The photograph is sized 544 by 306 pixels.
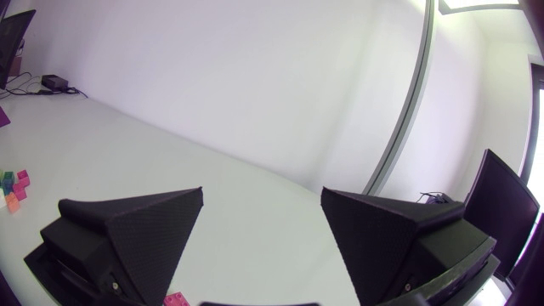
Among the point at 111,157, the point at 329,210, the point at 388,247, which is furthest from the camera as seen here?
the point at 111,157

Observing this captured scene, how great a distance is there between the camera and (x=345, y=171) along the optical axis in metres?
0.886

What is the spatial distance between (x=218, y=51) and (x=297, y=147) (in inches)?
20.71

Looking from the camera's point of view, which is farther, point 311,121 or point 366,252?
point 311,121

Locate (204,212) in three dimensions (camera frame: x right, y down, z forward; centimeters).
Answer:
(-14.3, 16.3, 42.3)

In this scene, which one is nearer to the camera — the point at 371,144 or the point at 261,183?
the point at 261,183

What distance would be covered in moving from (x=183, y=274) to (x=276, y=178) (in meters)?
0.585

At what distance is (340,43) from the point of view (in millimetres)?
719

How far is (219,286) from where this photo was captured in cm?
24.9

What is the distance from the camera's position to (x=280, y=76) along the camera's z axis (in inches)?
29.58

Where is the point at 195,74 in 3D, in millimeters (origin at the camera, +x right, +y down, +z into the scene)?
(-288, -284, 728)

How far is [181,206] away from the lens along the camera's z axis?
0.284 ft

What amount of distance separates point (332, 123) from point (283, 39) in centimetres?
41.9

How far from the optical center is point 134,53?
675 millimetres

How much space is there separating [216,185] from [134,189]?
0.247 metres

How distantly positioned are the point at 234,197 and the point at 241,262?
23.1 centimetres

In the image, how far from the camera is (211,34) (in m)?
0.684

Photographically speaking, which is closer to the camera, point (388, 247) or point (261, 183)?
point (388, 247)

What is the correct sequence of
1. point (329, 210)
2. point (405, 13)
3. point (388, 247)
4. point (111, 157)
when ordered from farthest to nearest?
point (405, 13) > point (111, 157) > point (329, 210) > point (388, 247)

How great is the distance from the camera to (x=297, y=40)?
2.333 ft

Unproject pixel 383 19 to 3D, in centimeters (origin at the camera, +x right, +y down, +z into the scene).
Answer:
(58.8, -61.0, 67.8)

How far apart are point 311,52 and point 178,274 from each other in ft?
2.744

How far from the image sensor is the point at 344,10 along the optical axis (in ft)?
2.200
